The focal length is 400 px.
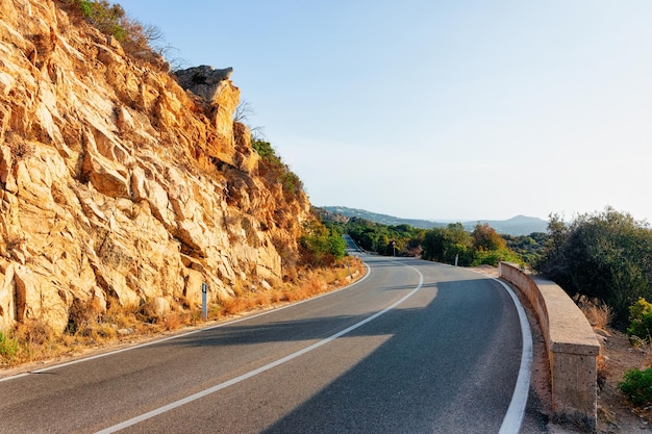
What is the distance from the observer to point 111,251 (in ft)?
33.9

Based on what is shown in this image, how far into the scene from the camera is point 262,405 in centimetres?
486

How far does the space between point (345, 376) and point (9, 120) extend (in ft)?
31.3

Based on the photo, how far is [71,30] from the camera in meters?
14.1

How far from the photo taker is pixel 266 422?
14.5 feet

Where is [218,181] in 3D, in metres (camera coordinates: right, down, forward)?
(-4.81, -1.58, 17.88)

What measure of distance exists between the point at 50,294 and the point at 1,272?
3.42 ft

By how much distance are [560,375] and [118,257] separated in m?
9.96

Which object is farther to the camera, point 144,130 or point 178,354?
point 144,130

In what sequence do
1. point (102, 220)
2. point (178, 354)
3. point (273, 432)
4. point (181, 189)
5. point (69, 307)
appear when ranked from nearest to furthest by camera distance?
point (273, 432) → point (178, 354) → point (69, 307) → point (102, 220) → point (181, 189)

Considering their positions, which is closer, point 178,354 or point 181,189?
point 178,354

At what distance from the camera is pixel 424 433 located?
163 inches

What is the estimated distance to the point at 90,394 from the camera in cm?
525

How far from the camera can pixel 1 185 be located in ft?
27.6

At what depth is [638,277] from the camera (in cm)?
1131

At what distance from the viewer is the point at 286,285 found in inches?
710

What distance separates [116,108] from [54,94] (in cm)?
292

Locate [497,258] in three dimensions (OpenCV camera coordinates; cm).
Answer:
(1539, 374, 3600)

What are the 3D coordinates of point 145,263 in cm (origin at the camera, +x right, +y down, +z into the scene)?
(-503, 130, 1116)

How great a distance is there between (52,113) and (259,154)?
1507 centimetres

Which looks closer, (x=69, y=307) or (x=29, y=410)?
(x=29, y=410)

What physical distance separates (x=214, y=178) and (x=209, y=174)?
0.26m

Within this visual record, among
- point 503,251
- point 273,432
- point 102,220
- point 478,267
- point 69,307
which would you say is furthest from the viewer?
point 503,251
